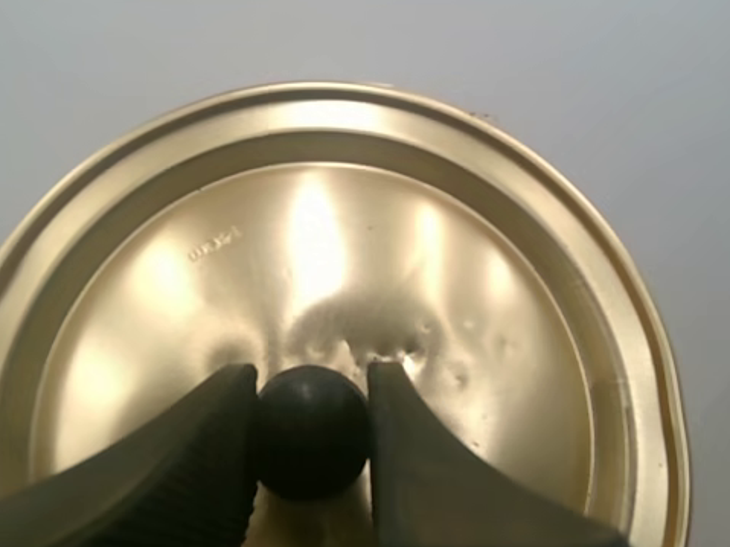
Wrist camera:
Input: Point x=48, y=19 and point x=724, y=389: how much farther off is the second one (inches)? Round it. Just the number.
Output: 3
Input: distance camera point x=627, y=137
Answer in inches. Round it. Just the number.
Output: 14
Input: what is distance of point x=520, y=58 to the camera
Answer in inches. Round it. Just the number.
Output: 14
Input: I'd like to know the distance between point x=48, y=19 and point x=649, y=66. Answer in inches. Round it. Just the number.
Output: 15
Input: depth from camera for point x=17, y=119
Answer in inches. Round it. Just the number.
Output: 14
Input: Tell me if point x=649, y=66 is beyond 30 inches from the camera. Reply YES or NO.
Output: NO.
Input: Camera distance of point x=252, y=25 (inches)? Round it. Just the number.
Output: 14
